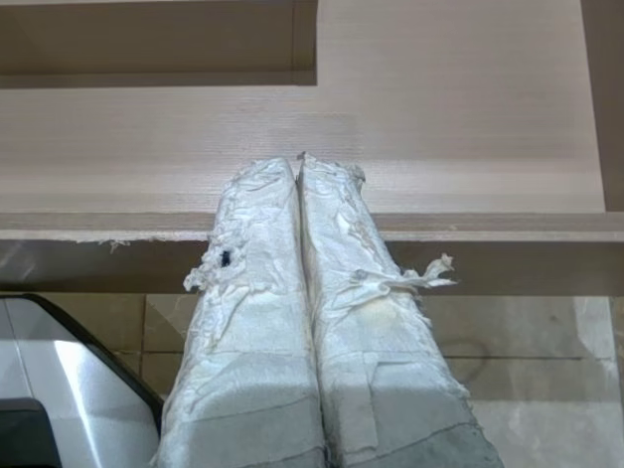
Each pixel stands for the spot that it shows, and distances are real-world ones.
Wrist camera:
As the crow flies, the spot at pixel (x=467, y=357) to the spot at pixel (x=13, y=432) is 0.488 metres.
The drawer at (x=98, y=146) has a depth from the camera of 0.540 metres.
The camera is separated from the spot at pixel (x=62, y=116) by 0.544 metres.
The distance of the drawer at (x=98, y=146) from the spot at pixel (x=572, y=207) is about 0.404 metres.
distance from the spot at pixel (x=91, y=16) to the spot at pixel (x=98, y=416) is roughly 0.316 metres
